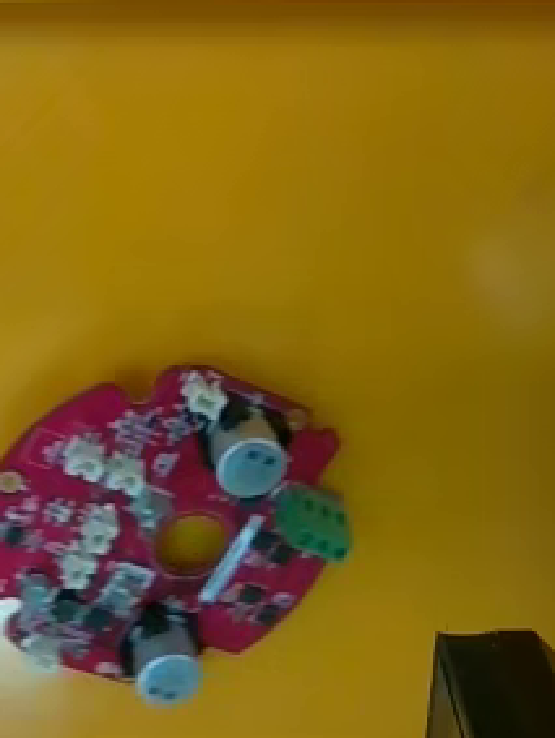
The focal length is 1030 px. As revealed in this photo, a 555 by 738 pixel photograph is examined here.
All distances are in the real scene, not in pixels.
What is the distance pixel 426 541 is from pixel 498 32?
0.13 m

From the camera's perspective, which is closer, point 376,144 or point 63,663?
point 376,144

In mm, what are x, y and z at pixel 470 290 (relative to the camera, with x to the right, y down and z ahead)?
(47, -19, 252)

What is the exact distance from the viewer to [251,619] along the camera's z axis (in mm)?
282

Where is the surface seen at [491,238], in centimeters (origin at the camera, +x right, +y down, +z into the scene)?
(5.1, -3.2, 24.7)

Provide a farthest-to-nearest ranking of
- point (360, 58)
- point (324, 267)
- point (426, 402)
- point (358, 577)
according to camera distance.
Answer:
point (358, 577) > point (426, 402) > point (324, 267) > point (360, 58)

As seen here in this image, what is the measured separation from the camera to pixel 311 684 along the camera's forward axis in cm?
30.0

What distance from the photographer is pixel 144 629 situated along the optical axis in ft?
0.88

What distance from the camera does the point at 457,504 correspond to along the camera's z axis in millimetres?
280

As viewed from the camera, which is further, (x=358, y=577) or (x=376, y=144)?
(x=358, y=577)

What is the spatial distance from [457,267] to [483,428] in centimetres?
4.5

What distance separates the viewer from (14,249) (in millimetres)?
233

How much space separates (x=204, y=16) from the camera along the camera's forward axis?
215mm

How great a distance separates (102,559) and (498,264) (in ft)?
0.39

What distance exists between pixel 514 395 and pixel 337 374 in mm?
46

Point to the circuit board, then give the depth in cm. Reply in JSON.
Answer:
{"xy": [170, 548], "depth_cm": 27.0}

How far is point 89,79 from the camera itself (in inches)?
8.58

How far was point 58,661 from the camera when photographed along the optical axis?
27.1cm
